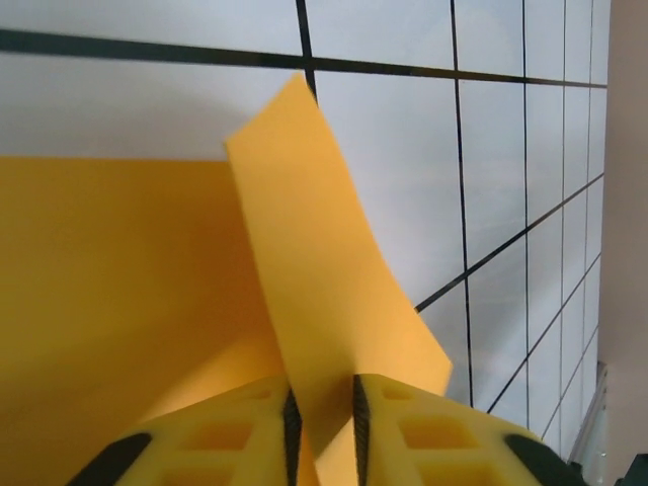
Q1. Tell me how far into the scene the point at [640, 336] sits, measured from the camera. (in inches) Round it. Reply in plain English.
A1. Roughly 22 in.

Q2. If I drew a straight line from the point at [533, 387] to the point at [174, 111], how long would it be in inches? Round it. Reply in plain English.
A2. Close to 13 in.

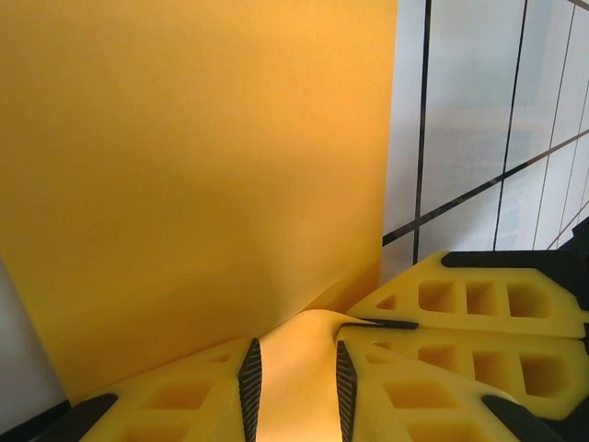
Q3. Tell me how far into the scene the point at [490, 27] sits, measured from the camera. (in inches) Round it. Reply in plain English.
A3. Roughly 6 in.

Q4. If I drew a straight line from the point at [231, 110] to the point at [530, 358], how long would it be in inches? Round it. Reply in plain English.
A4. Close to 4 in.

